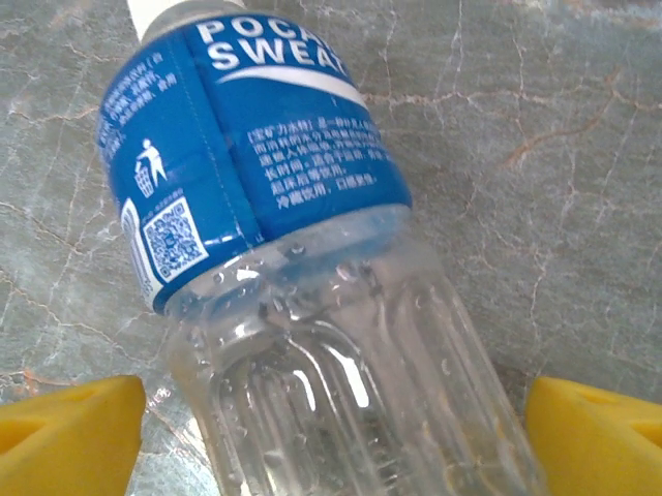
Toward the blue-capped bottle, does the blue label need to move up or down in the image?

Down.

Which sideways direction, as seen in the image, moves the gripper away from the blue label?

Right.

